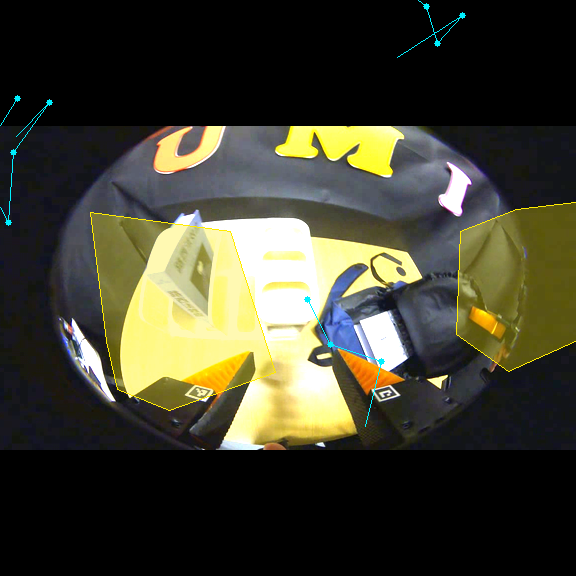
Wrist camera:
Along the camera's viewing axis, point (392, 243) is 0.532 m out.
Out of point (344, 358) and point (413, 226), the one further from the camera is point (413, 226).
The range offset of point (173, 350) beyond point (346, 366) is 0.207 m.
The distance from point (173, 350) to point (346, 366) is 0.444 m.
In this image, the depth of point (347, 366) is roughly 0.113 m.
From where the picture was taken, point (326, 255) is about 0.522 m away.
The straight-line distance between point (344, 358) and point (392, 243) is 0.629 m.
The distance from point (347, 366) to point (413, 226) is 0.633 m.
